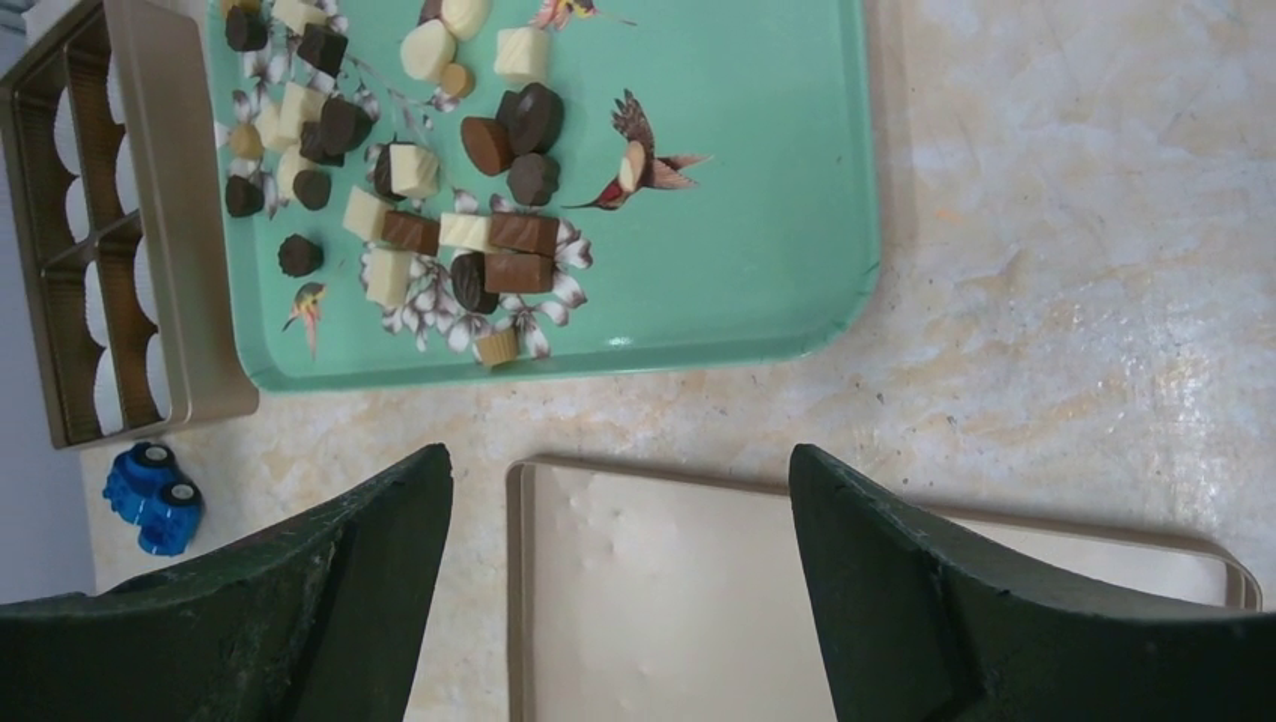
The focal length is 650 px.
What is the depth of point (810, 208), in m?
0.286
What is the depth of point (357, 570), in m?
0.095
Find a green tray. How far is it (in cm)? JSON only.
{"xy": [720, 274], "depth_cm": 30.8}
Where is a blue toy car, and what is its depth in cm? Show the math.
Location: (157, 500)
Edges: (122, 453), (187, 543)
Span in pixels = √((187 − 122)² + (543 − 453)²) = 111 px
True span ≈ 9.5 cm
Depth = focal length × true span / span in pixels = 650 × 9.5 / 111 = 55.6 cm
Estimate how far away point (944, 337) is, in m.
0.267
